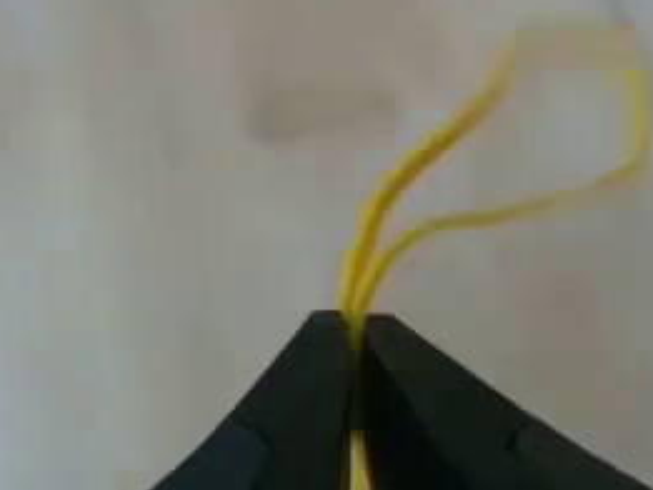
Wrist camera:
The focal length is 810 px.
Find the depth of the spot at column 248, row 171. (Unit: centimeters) 17.3 centimeters
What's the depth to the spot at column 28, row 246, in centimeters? 18.8 centimeters
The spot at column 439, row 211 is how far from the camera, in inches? 6.4 inches
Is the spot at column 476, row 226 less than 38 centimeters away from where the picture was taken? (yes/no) yes
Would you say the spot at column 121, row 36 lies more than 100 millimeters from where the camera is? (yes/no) yes
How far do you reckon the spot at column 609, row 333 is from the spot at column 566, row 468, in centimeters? 9.2 centimeters
